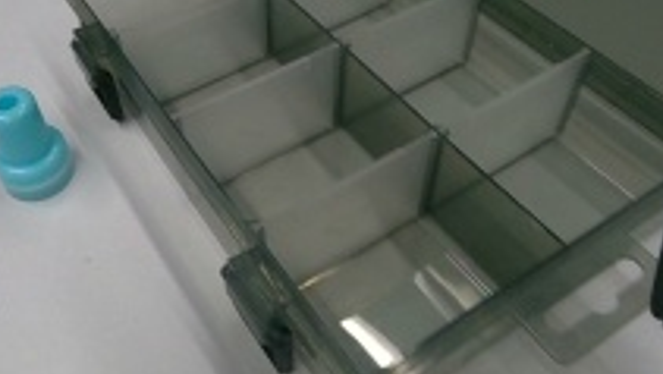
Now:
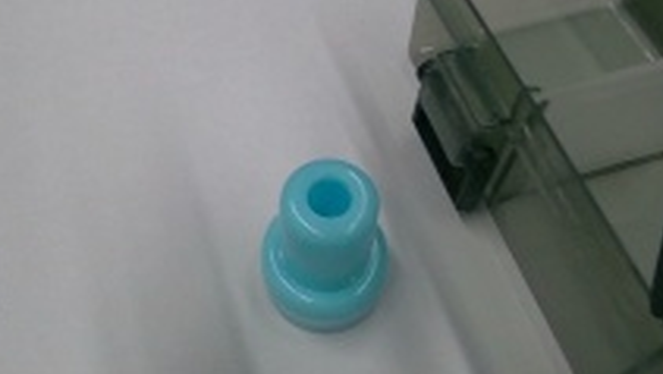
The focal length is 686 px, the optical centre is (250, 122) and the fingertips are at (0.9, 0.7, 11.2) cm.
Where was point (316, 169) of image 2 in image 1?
[1, 92]
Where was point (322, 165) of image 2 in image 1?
[5, 90]
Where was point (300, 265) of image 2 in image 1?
[4, 148]
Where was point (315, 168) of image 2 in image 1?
[1, 92]
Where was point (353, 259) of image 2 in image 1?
[36, 139]
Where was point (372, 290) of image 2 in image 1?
[60, 165]
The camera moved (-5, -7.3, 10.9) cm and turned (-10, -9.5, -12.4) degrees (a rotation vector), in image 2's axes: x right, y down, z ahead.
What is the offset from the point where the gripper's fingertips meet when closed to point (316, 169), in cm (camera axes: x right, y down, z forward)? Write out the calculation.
In image 1: (1, 92)
Lens distortion: small
With the camera's turn undone = (1, 92) rotated by (10, 9.5, 12.4) degrees = (142, -66)
Shift in y = -66 - 169 = -235 px
Pixels from centre = -66 - 122 = -188 px
Depth = (focal length * move down - pixels from centre * move ahead) / shift = (686 * (-7.3) - (-188) * 10.9) / (-235) = (-5007.8 - (-2049.2)) / (-235) = -2958.6 / (-235) = 12.6 cm
Right of the camera = (x - centre x) * depth / focal length = (316 - 250) * 12.6 / 686 = 1.2 cm
Down from the camera = (y - centre y) * depth / focal length = (169 - 122) * 12.6 / 686 = 0.9 cm
Offset = (right, down, depth) - fingertips = (1.2, 0.9, 12.6) - (0.9, 0.7, 11.2) = (0.3, 0.2, 1.4) cm
Between the fingers? maybe
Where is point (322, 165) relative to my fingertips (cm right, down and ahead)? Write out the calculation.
In image 1: (5, 90)
Lens distortion: small
With the camera's turn undone = (5, 90) rotated by (10, 9.5, 12.4) degrees = (146, -67)
Shift in y = -67 - 165 = -232 px
Pixels from centre = -67 - 122 = -189 px
Depth = (focal length * move down - pixels from centre * move ahead) / shift = (686 * (-7.3) - (-189) * 10.9) / (-232) = (-5007.8 - (-2060.1)) / (-232) = -2947.7 / (-232) = 12.7 cm
Right of the camera = (x - centre x) * depth / focal length = (322 - 250) * 12.7 / 686 = 1.3 cm
Down from the camera = (y - centre y) * depth / focal length = (165 - 122) * 12.7 / 686 = 0.8 cm
Offset = (right, down, depth) - fingertips = (1.3, 0.8, 12.7) - (0.9, 0.7, 11.2) = (0.4, 0.1, 1.5) cm
Between the fingers? maybe
